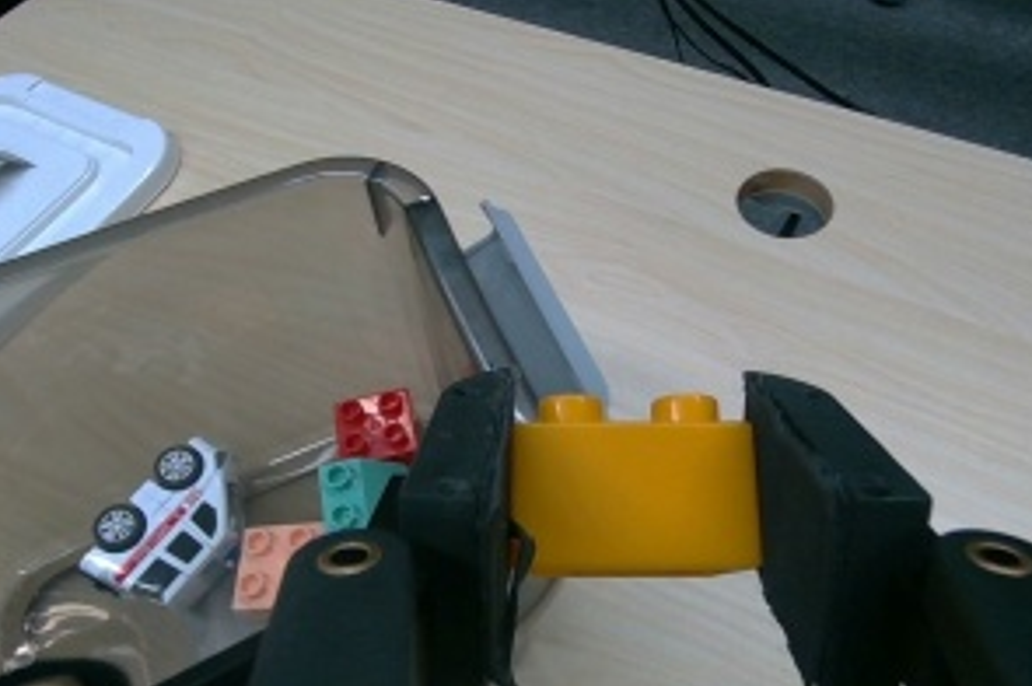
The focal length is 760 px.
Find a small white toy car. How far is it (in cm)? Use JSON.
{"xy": [155, 516], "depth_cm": 27.3}
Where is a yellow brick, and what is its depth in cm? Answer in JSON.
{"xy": [631, 484], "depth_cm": 9.3}
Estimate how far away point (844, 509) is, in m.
0.071
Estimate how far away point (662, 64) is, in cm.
46.5
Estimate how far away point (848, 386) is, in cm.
33.8
